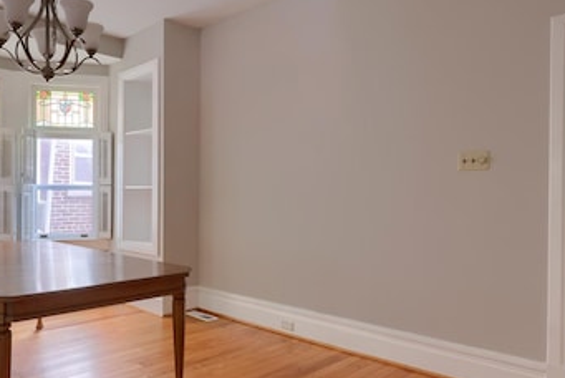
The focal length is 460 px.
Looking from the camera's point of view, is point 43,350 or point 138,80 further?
point 138,80

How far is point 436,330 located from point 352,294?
1.91ft

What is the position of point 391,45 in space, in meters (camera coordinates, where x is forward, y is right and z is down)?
(3.30, 0.68, -0.94)

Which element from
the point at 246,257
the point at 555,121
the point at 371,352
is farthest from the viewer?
the point at 246,257

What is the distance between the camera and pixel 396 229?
3.26m

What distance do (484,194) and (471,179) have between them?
11cm

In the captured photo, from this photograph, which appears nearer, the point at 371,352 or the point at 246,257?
the point at 371,352

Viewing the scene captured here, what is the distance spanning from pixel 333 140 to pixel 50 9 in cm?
211

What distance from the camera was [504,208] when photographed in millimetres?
2894

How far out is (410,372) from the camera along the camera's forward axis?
10.2ft

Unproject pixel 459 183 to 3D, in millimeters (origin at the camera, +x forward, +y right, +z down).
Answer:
(3031, 1012, -26)

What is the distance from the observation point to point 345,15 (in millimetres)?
3505

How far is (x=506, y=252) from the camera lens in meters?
2.88

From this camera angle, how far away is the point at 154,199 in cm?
419

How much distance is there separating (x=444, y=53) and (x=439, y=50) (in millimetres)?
39

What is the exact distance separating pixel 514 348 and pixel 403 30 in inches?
79.6

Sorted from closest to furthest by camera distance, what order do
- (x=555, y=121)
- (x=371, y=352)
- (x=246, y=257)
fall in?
1. (x=555, y=121)
2. (x=371, y=352)
3. (x=246, y=257)

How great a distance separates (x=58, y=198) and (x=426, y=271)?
359 centimetres

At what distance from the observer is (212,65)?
435 centimetres

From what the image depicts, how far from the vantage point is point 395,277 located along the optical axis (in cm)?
326

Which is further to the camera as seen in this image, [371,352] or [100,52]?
[100,52]

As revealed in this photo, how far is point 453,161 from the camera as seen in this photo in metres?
3.06

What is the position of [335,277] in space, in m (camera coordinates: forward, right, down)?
(3.51, 0.35, 0.66)
